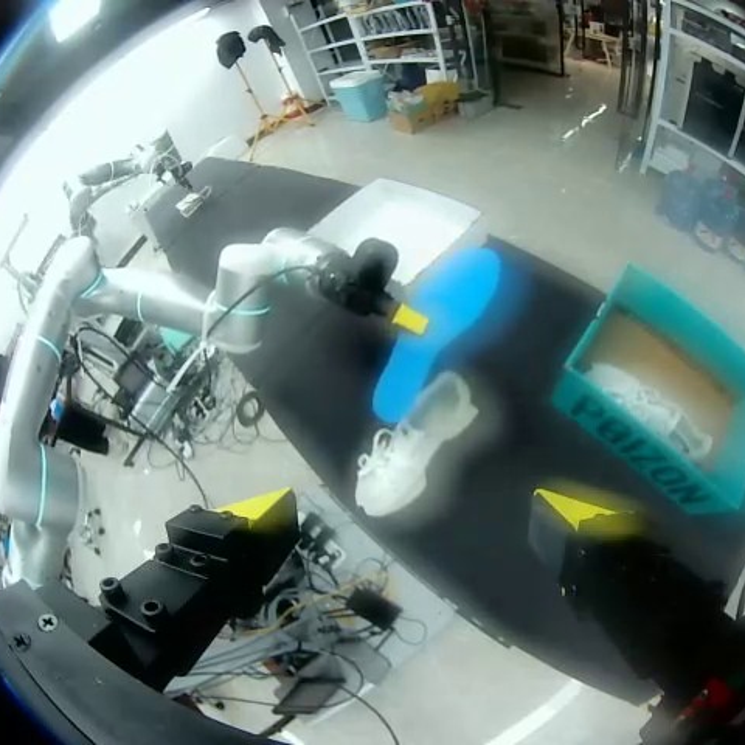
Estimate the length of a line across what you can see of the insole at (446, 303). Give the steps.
True span ≈ 25.0 cm
Edge pixels: (372, 401), (488, 249)
Span in pixels = √((488 − 372)² + (401 − 249)²) = 191 px
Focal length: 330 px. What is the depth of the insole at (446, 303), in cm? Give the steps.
Distance = focal length × true span / span in pixels = 330 × 25.0 / 191 = 43.2 cm
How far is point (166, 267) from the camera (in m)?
2.580
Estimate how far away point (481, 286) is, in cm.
38.0
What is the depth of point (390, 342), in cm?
71.3
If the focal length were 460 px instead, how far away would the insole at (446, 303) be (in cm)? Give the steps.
Distance = focal length × true span / span in pixels = 460 × 25.0 / 191 = 60.2 cm
